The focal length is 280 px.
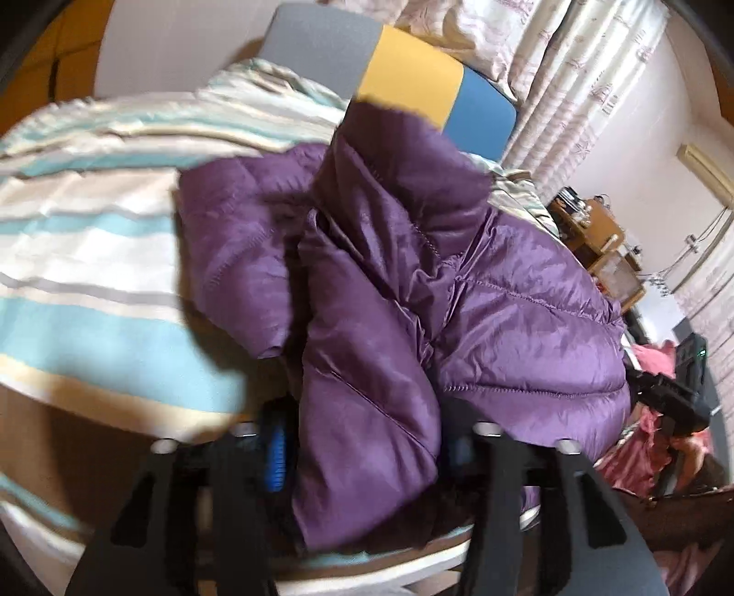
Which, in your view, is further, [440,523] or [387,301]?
[387,301]

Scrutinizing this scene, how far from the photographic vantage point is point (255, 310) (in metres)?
0.105

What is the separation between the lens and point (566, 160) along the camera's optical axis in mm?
1259

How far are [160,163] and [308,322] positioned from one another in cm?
23.5

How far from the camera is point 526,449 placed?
66 mm

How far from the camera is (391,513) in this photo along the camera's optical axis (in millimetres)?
69

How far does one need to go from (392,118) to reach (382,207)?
3.8cm

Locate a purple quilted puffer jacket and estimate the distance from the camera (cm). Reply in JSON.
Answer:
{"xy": [482, 293], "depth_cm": 14.7}

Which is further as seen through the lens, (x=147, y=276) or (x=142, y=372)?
(x=147, y=276)

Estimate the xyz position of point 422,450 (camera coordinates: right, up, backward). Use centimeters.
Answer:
(1.6, -4.3, -7.7)

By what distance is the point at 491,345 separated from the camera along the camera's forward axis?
0.134 m

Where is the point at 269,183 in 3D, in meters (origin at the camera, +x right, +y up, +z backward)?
(-0.061, 0.076, -0.156)

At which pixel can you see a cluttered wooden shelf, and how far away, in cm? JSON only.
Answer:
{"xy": [596, 239], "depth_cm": 165.7}

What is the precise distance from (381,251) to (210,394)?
10.1 cm

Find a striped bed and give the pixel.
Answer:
(91, 256)

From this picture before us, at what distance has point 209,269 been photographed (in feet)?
0.364

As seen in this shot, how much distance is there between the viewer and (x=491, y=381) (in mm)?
127

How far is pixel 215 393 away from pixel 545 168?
6.048ft

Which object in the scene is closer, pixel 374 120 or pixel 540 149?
pixel 374 120

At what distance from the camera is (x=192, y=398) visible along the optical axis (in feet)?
0.351
